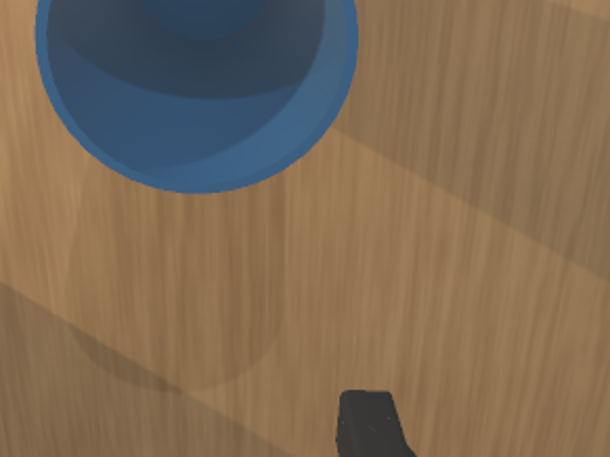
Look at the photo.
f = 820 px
What's the length of the vector from pixel <409, 175> to the cup at <195, 34>? [mm]

Close to 105 millimetres.

From where this photo was taken, how far away is pixel <317, 210>? [mm]

The depth is 348 millimetres.

What is the distance between the camera and the cup at <195, 34>? [mm]

The cup at <195, 34> sits about 303 millimetres away.

What depth does the camera see pixel <313, 277> at? [mm]

Close to 363 millimetres.

What's the range from the camera to pixel <409, 175>? [mm]

344 millimetres or so.

Distance from pixel <147, 277> to pixel <57, 172>? [mm]

Around 62 millimetres.

Checking: how far is pixel <59, 172> from my camera right now? [mm]

The camera is 328 millimetres from pixel <59, 172>.

